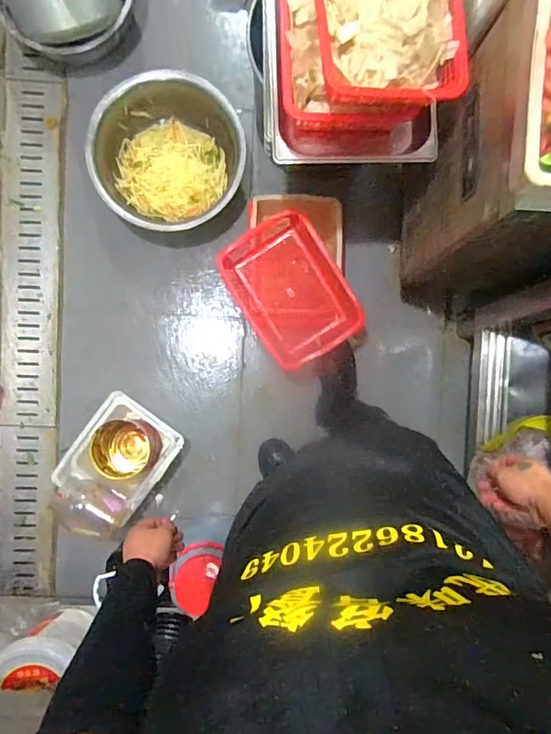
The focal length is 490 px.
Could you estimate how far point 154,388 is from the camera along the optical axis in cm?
145.3

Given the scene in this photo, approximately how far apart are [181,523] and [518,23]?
1.340 m

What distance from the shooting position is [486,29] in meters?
0.876

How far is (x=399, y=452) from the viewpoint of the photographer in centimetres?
72.2

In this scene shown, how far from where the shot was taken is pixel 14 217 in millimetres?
1499

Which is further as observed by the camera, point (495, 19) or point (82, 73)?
point (82, 73)

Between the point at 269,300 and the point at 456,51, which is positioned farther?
the point at 269,300

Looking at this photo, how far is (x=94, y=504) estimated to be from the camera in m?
1.274

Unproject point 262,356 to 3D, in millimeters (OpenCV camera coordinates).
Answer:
(-38, -26, 1471)

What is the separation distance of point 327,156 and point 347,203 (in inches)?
18.35

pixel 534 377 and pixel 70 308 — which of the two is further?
pixel 70 308

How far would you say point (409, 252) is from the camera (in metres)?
1.267

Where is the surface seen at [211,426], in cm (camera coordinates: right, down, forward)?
(-19.4, 18.3, 146.6)

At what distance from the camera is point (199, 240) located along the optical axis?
4.895 feet

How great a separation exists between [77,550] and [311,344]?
0.959 meters

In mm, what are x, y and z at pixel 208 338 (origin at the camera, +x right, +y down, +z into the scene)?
(-198, -82, 1466)

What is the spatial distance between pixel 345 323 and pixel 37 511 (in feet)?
3.523

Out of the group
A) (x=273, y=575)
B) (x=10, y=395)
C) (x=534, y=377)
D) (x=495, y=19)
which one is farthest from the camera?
(x=10, y=395)

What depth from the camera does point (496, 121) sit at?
781 millimetres

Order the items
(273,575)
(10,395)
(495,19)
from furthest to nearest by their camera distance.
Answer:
(10,395) → (495,19) → (273,575)

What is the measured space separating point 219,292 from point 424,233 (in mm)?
602

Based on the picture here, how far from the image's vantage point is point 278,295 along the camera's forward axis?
1405mm

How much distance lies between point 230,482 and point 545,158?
1138mm
